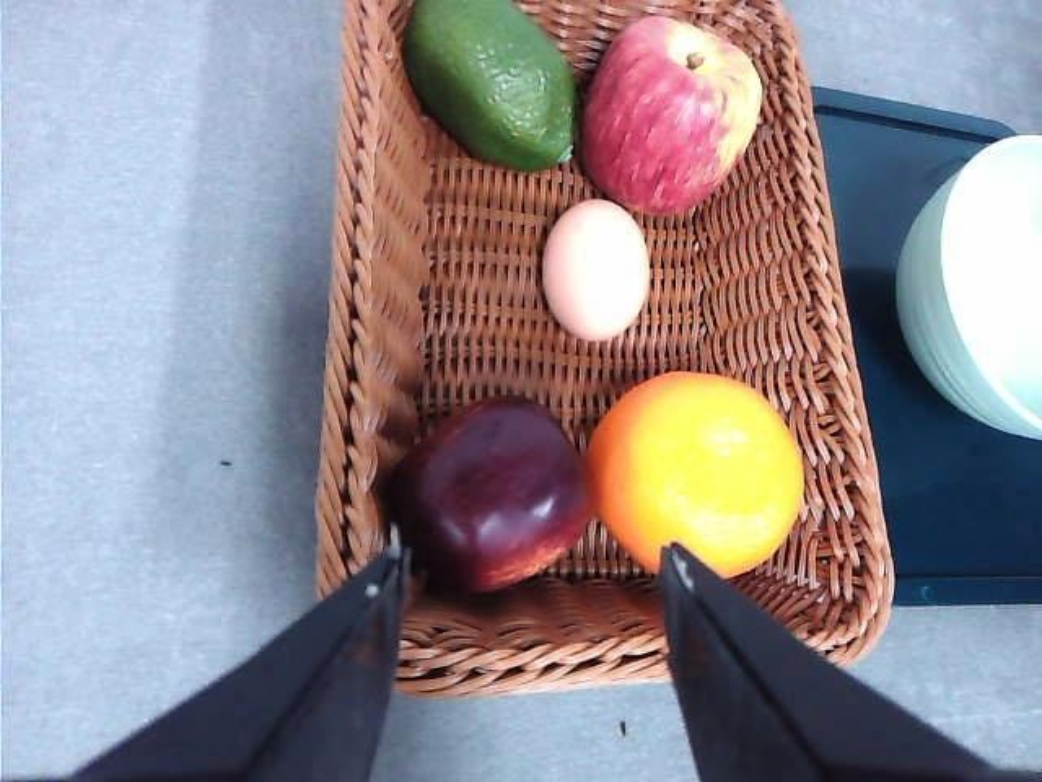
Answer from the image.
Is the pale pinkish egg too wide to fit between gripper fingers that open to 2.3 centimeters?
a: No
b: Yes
b: Yes

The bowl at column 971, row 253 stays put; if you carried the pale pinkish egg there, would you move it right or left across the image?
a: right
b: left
a: right

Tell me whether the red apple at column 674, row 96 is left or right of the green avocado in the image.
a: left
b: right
b: right

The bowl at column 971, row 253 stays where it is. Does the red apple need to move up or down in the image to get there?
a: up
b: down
b: down

